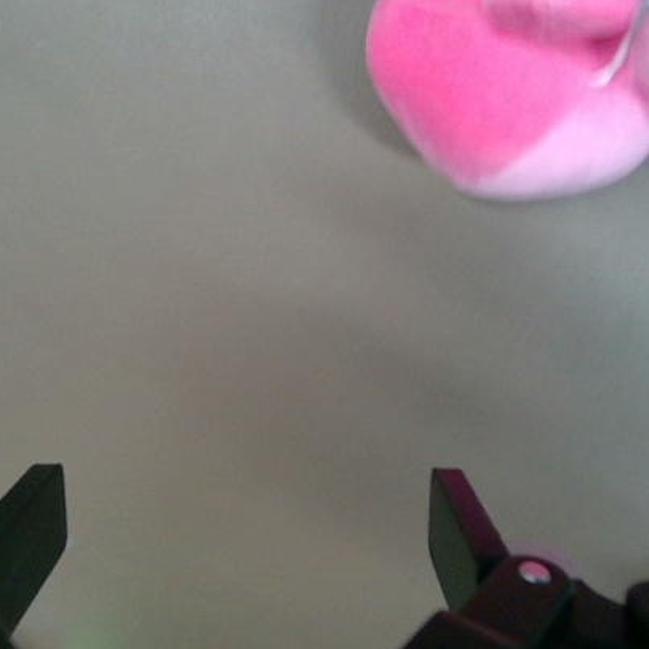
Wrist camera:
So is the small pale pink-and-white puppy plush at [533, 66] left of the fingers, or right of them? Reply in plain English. To bring the tool in line with the small pale pink-and-white puppy plush at [533, 66], nudge it right.
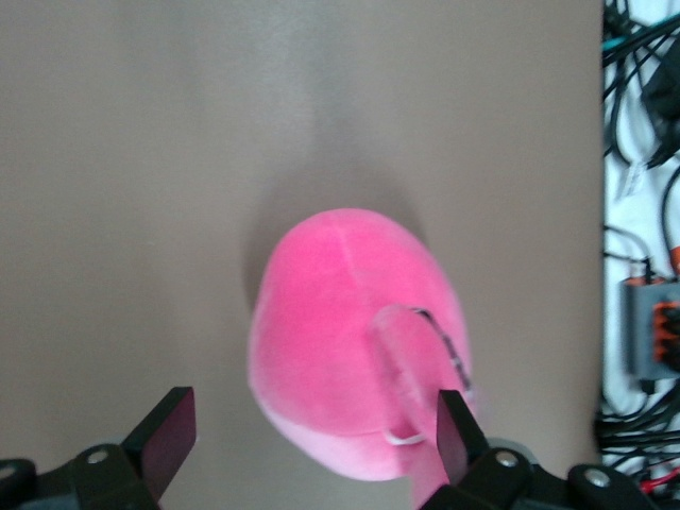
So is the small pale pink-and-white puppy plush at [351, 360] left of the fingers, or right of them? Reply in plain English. To bring the tool in line with the small pale pink-and-white puppy plush at [351, 360], nudge it right.
